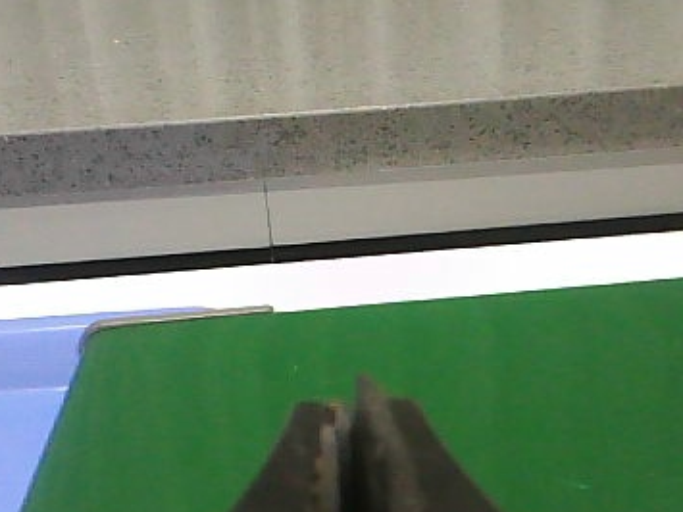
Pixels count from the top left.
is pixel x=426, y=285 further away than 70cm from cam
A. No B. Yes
A
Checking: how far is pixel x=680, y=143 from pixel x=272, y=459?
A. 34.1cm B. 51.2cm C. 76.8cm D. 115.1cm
B
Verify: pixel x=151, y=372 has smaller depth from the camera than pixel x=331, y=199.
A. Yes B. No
A
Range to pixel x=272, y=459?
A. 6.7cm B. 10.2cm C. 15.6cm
B
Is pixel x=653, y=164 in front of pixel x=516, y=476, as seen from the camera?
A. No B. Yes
A
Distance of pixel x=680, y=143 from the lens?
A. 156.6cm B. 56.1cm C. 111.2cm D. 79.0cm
B
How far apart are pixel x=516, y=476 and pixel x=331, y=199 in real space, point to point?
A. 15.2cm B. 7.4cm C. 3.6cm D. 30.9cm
D
